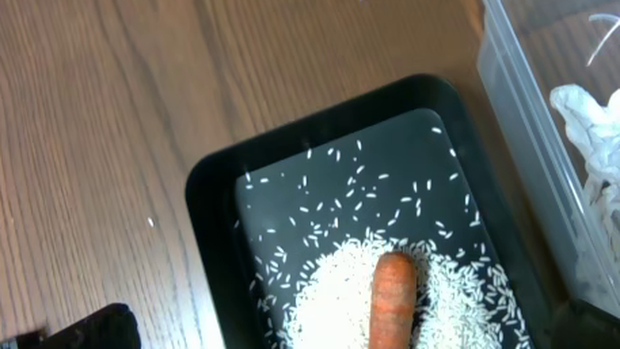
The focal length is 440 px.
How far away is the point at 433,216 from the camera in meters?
0.292

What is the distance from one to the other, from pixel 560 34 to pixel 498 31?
0.116 m

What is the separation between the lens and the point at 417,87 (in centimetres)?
28.3

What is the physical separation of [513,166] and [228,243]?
0.204 metres

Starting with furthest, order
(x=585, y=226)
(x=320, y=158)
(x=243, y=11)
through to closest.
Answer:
(x=243, y=11)
(x=320, y=158)
(x=585, y=226)

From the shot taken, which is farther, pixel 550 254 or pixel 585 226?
pixel 550 254

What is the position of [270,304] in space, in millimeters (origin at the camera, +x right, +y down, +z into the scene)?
(-27, 90, 308)

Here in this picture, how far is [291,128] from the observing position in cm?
29.3

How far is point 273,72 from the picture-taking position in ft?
1.108

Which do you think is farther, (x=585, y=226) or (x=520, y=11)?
(x=520, y=11)

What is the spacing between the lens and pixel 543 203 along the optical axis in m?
0.267

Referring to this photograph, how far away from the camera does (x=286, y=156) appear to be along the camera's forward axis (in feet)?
1.050

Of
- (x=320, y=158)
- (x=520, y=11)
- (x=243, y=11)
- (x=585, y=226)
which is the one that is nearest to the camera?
(x=585, y=226)

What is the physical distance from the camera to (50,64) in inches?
15.20

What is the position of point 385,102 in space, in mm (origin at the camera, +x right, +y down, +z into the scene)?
(51, -48, 290)

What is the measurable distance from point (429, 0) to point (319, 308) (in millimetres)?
235

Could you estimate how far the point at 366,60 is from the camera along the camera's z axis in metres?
0.322

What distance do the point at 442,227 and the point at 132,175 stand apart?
0.780 feet

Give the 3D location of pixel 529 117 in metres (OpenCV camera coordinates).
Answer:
(0.108, -0.028, 0.209)

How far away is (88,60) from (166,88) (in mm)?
78

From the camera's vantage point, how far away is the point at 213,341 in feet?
1.047

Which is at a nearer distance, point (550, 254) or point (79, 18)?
point (550, 254)

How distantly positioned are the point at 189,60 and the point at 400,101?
17.4cm
